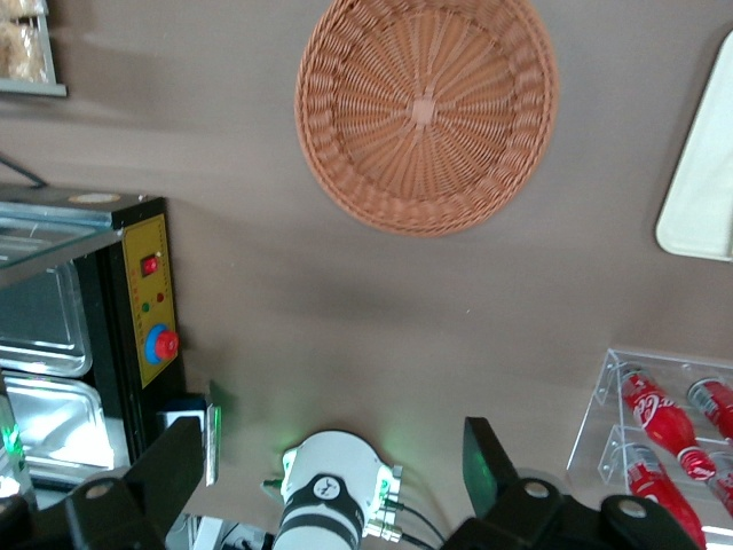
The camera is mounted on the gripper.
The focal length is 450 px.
Q: Determine whether the tray at x=706, y=196 is located at a distance greater than 50 inches from the camera.
A: No
Q: what depth is the spot at pixel x=632, y=73 at
A: The spot at pixel x=632, y=73 sits about 19.9 inches away.
Q: quick check: the spot at pixel x=289, y=377 or the spot at pixel x=110, y=338 closer to cam?
A: The spot at pixel x=110, y=338 is closer to the camera.
Q: Determine the distance from the spot at pixel x=294, y=123 to the spot at pixel x=309, y=504.
A: That's roughly 20.0 inches.
Q: distance from camera to the spot at pixel x=294, y=123?
A: It's 22.6 inches away.
